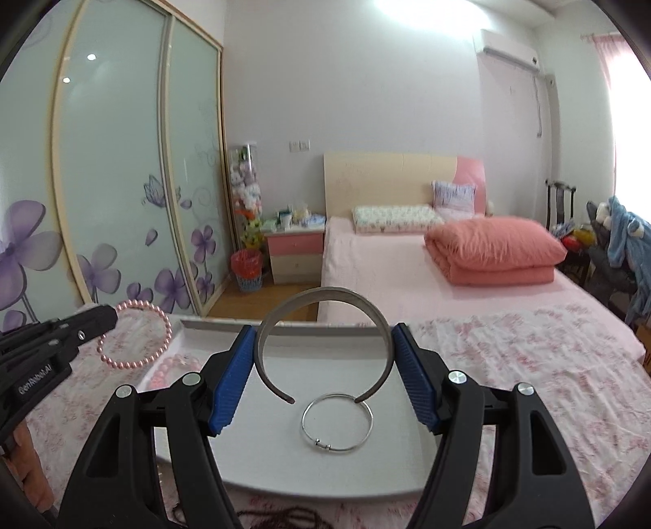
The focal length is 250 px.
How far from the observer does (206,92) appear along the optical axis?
155.2cm

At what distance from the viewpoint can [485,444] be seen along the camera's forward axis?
6.22 inches

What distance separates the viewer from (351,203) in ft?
6.85

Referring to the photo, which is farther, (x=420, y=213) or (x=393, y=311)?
(x=420, y=213)

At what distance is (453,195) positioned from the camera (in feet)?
6.17

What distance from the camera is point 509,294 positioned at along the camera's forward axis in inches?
36.22

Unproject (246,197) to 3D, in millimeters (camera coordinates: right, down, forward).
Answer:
(-657, -553, 1974)

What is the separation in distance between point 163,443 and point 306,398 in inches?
6.79

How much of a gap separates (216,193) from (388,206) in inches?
57.29

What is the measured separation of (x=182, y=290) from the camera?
147.0cm

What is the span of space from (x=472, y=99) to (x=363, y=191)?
1.48 meters

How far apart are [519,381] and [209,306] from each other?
1933 mm

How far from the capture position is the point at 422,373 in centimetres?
7.6

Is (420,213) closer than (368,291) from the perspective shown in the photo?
No

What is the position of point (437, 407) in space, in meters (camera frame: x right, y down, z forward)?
(0.034, 0.043, 0.061)

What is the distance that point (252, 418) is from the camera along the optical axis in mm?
219

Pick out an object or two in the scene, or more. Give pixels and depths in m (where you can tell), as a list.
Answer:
- floral cloth [529, 366]: 0.231 m
- grey tray [204, 326]: 0.331 m
- silver bangle [337, 421]
- pearl bracelet [134, 334]
- open cuff [326, 295]: 0.137 m

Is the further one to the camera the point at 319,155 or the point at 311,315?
the point at 319,155
